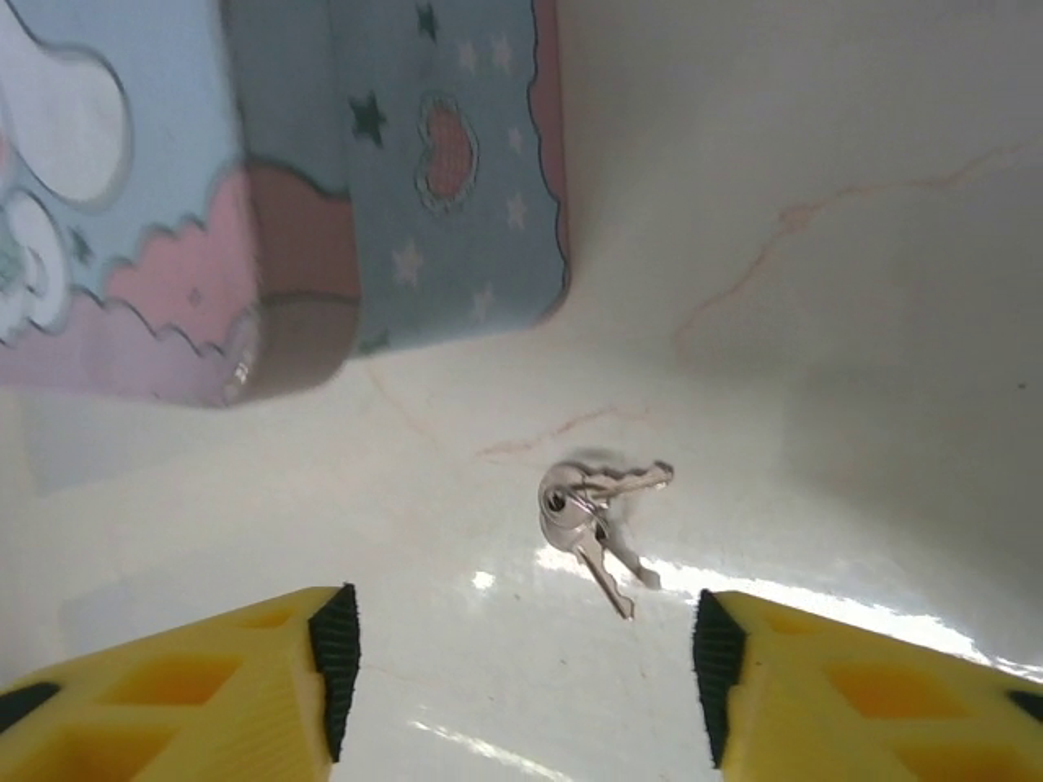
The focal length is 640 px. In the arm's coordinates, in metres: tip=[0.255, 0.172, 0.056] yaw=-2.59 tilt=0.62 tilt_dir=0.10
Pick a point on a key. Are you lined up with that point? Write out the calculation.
Key: pixel (590, 518)
Going straight down, the gripper lands at: (645, 517)
Offset right in the image ≈ -0.013 m
Offset up in the image ≈ -0.004 m
Image right, in the arm's axes = (cos(yaw), sin(yaw)) = (cos(-2.59), sin(-2.59)) = (-0.852, -0.524)
Image up, in the arm's axes = (-sin(yaw), cos(yaw)) = (0.524, -0.852)
Move = offset right * image right + offset up * image up = -0.013 * (-0.852, -0.524) + (-0.004) * (0.524, -0.852) = (0.009, 0.010) m
Target = tip + move = (0.255, 0.172) + (0.009, 0.010) = (0.264, 0.182) m
Length of the move = sqrt(0.009^2 + 0.010^2) = 0.013 m
Lined up (within 0.02 m)? 0.013 < 0.02, so yes
